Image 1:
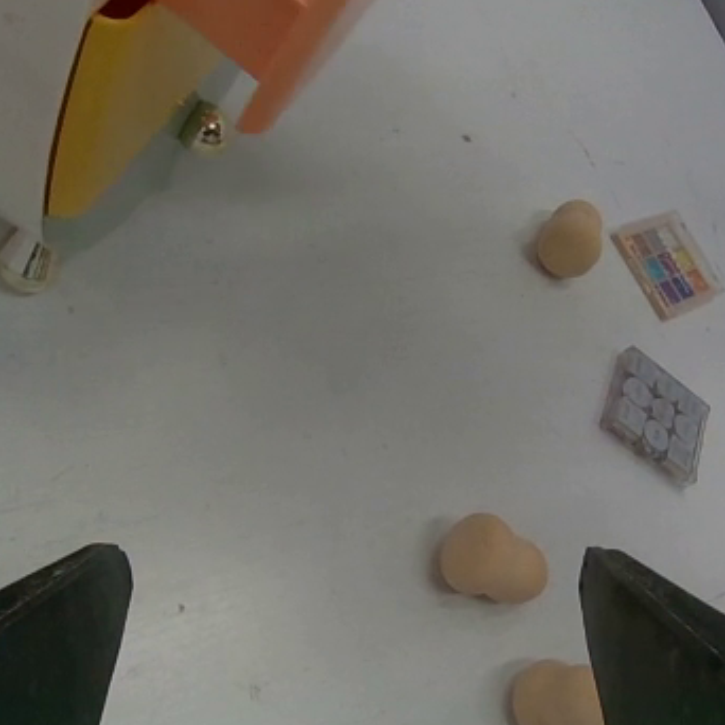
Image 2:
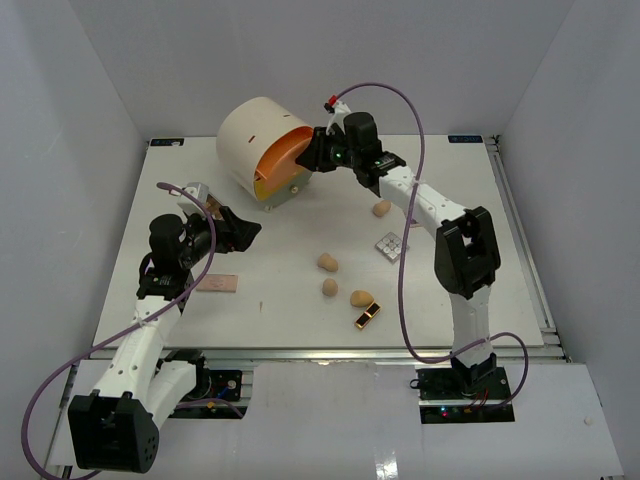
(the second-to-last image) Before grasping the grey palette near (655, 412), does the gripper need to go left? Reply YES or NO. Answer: NO
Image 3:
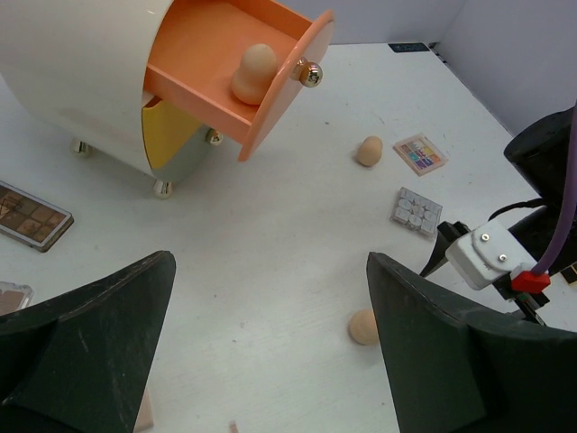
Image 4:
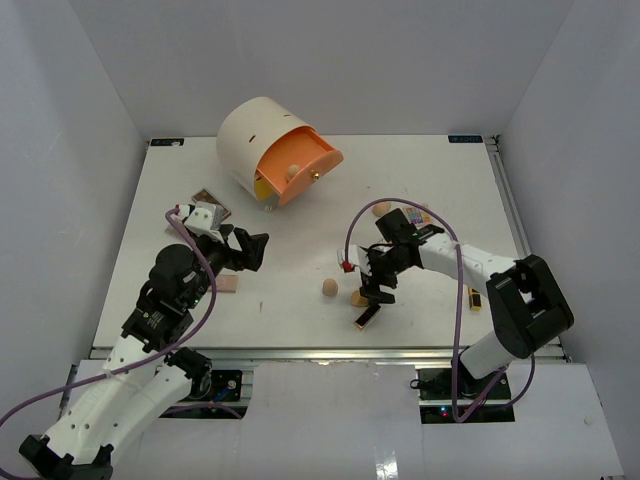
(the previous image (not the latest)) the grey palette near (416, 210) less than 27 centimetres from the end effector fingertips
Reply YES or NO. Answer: NO
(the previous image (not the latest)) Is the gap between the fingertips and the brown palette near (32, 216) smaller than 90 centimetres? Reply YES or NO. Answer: YES
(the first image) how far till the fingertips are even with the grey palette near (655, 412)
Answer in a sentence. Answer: Projected onto the approach axis, the distance from the fingertips to the grey palette near (655, 412) comes to 27.2 centimetres.
